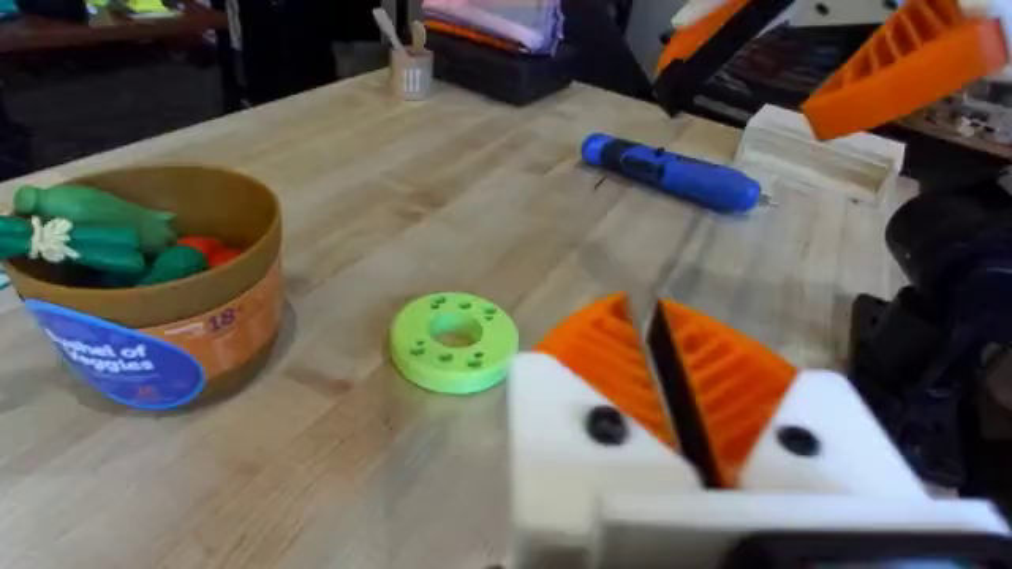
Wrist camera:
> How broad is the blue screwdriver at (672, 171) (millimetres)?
45
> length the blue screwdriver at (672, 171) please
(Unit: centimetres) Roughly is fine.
21
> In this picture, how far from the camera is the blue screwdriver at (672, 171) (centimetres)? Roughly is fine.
66
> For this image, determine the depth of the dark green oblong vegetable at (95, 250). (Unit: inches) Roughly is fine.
12
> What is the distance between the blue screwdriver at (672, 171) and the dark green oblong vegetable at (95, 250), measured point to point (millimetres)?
554
